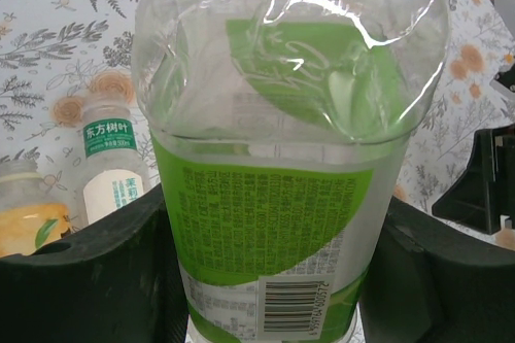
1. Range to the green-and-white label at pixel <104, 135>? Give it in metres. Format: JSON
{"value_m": 0.329}
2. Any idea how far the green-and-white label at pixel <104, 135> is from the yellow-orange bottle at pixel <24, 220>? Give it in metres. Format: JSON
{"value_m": 0.086}
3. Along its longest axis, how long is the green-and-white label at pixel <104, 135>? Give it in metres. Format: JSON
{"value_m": 0.040}
